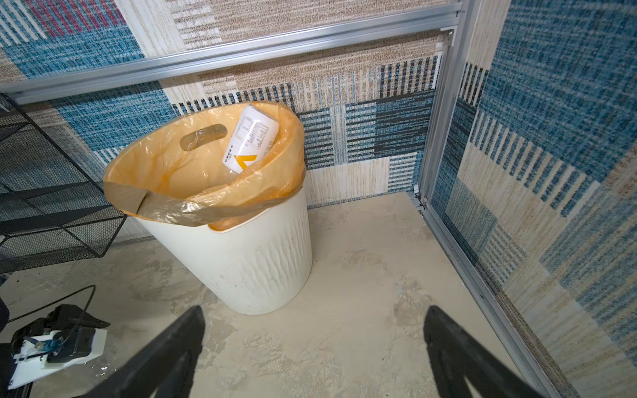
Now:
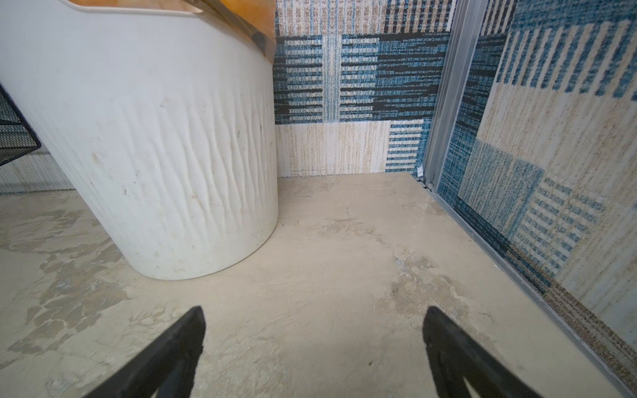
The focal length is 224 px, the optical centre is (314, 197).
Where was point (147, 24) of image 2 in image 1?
[251, 224]
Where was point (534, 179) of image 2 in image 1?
[492, 222]
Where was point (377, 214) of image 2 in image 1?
[382, 243]
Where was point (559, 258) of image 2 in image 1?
[504, 277]
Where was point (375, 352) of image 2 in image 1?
[385, 352]
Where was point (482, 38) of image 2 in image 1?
[460, 100]
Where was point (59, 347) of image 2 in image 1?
[213, 363]
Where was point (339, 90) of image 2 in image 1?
[346, 141]
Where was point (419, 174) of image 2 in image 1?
[415, 191]
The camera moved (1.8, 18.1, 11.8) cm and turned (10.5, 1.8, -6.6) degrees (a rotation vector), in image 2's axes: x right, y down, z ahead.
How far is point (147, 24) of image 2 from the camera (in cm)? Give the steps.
Match in image 1: (251, 224)
Lens distortion: small, but non-square pixels can throw off triangulation
Estimated depth ≈ 15.0 cm
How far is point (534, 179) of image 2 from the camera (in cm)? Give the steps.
Match in image 1: (492, 222)
Lens distortion: small
Without the rotation = (492, 222) rotated by (-10.5, -1.8, 6.6) degrees = (482, 284)
Disparity in y = 284 − 179 = 105 px
Pixels from centre = 284 − 197 = 87 px
Depth = (focal length × move down − pixels from centre × move ahead) / disparity = (224 × 18.1 − 87 × 11.8) / 105 = (4054.4 − 1026.6) / 105 = 3027.8 / 105 = 28.8 cm
